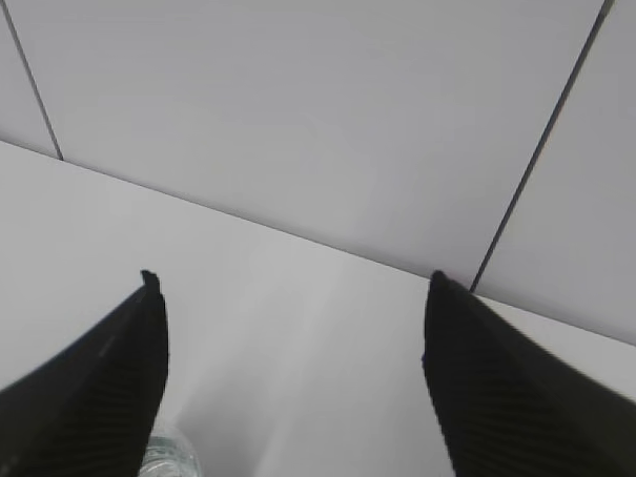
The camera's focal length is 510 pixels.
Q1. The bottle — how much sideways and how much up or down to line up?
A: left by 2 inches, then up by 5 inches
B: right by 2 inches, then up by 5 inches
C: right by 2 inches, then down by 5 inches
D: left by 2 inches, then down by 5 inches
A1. D

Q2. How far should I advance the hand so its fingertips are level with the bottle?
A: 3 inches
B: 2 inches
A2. A

